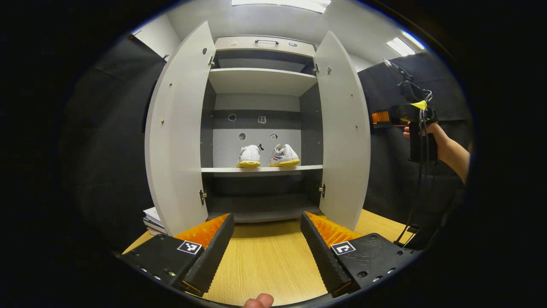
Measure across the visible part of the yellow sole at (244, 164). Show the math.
Physical size: about 7.5 cm
Opposite edges: (236, 164), (260, 164)
Size in pixels = 260 - 236 = 24 px
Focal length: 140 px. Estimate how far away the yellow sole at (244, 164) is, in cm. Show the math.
Depth = focal length * physical size / size in pixels = 140 * 7.5 / 24 = 43.8 cm
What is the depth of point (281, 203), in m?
0.563
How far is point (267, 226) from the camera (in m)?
0.546
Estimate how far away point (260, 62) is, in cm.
56.5
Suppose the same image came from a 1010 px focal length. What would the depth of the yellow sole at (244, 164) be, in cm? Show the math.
Depth = focal length * physical size / size in pixels = 1010 * 7.5 / 24 = 315.6 cm
